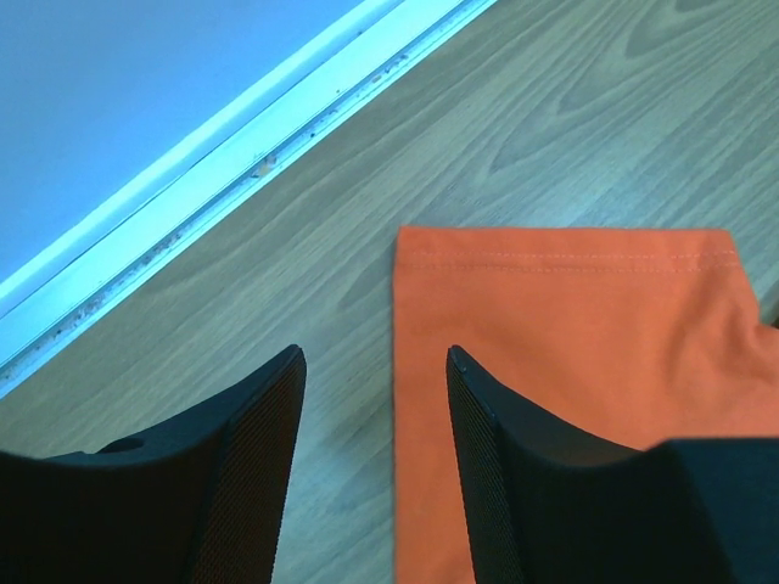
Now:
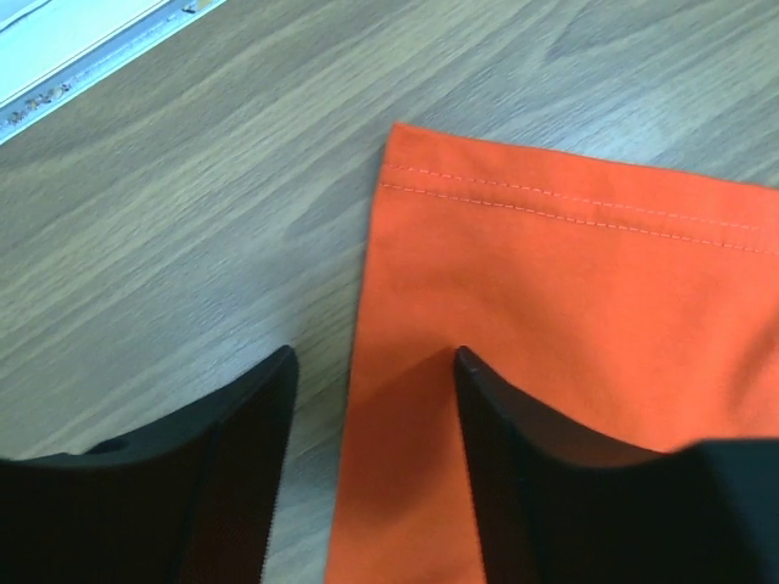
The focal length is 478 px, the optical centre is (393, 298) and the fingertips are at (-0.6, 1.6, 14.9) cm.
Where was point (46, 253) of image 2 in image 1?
[181, 343]
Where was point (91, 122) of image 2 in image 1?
[206, 254]
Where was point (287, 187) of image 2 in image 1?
[334, 277]
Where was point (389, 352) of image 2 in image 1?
[418, 378]
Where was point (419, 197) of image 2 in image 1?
[422, 270]
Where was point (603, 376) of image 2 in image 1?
[570, 373]
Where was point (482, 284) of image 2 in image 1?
[474, 321]
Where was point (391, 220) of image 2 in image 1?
[406, 288]
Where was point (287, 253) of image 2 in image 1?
[339, 320]
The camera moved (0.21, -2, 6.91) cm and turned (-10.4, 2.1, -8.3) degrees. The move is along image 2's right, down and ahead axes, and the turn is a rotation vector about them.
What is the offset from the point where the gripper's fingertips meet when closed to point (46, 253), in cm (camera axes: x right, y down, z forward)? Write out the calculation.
Match in image 1: (181, 343)
Lens distortion: small
With the camera's turn undone = (181, 343) rotated by (10.4, -2.1, 8.3) degrees = (160, 223)
Parallax in x = 160 - 46 = 114 px
Pixels from centre = 160 - 393 = -233 px
Depth = (focal length * move right - pixels from centre * move ahead) / parallax = (478 * 0.21 - (-233) * 6.91) / 114 = (100.38 - (-1610.03)) / 114 = 1710.41 / 114 = 15.0 cm
Right of the camera = (x - centre x) * depth / focal length = (46 - 393) * 15.0 / 478 = -10.9 cm
Down from the camera = (y - centre y) * depth / focal length = (253 - 298) * 15.0 / 478 = -1.4 cm
Offset = (right, down, depth) - fingertips = (-10.9, -1.4, 15.0) - (-0.6, 1.6, 14.9) = (-10.3, -3.0, 0.1) cm
If I closed now, would that point be between the fingertips? no
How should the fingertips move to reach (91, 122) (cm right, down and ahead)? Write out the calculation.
Match in image 1: (206, 254)
Lens distortion: small
With the camera's turn undone = (206, 254) rotated by (10.4, -2.1, 8.3) degrees = (193, 133)
Parallax in x = 193 - 91 = 102 px
Pixels from centre = 193 - 393 = -200 px
Depth = (focal length * move right - pixels from centre * move ahead) / parallax = (478 * 0.21 - (-200) * 6.91) / 102 = (100.38 - (-1382)) / 102 = 1482.38 / 102 = 14.5 cm
Right of the camera ≈ -9.3 cm
Down from the camera ≈ -5.4 cm
Offset = (right, down, depth) - fingertips = (-9.3, -5.4, 14.5) - (-0.6, 1.6, 14.9) = (-8.7, -7.0, -0.4) cm
If I closed now, would that point be between the fingertips? no
